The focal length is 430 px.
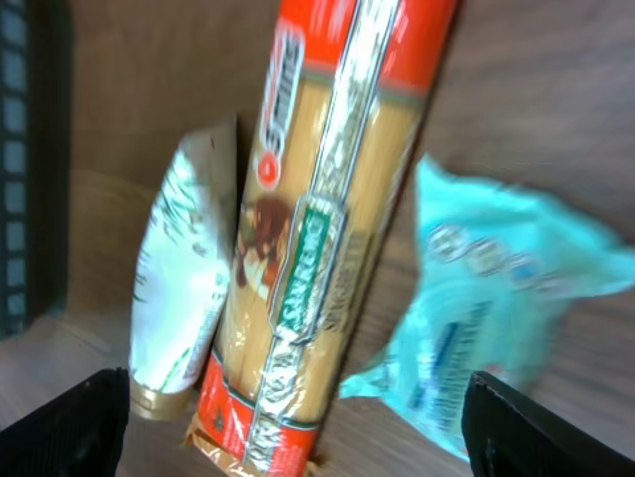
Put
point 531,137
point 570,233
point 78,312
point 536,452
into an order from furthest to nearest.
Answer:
point 78,312 → point 531,137 → point 570,233 → point 536,452

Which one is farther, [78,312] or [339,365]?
[78,312]

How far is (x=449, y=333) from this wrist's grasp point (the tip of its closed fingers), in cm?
8.6

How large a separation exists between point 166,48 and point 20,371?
1.640 feet

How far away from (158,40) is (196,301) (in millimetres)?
196

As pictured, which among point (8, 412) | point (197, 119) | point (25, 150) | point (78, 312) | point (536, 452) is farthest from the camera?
point (8, 412)

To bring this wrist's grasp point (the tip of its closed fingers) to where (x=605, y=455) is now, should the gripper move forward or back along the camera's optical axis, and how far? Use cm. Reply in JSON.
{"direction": "back", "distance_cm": 3.3}

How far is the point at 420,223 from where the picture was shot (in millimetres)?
174

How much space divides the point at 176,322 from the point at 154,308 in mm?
19

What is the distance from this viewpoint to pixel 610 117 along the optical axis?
16.2 cm

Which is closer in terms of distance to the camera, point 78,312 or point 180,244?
point 180,244

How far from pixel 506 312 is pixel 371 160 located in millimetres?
82

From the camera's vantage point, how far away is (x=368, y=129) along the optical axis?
7.29 inches

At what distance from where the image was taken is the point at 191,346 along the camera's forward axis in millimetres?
277

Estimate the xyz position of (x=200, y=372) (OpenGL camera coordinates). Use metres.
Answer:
(-0.088, -0.100, -0.315)

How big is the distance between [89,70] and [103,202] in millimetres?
118

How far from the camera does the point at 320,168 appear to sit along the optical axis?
0.644ft

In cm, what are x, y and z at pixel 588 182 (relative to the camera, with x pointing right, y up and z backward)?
(10.3, 2.1, -16.8)

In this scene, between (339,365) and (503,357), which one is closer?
(503,357)

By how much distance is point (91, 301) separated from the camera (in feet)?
1.359

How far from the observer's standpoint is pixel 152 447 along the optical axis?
37.6cm

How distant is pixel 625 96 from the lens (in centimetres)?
15.9

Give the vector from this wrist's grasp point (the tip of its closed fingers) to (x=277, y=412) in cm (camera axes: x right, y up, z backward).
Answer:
(-1.7, -6.3, -14.4)

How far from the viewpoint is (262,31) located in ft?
0.828

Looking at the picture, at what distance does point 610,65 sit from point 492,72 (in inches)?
1.60

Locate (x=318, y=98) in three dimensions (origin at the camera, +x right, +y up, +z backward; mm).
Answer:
(0, 62, -190)

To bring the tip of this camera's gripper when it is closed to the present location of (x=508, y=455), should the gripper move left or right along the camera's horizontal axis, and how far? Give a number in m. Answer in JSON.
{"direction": "right", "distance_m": 0.040}
